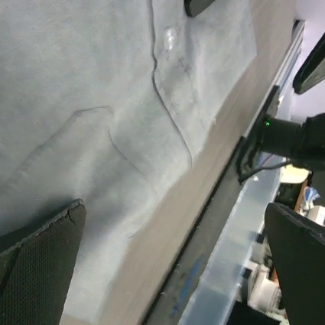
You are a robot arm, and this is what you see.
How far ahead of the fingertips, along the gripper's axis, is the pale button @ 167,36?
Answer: Roughly 100mm
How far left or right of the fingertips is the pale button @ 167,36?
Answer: 6mm to the left
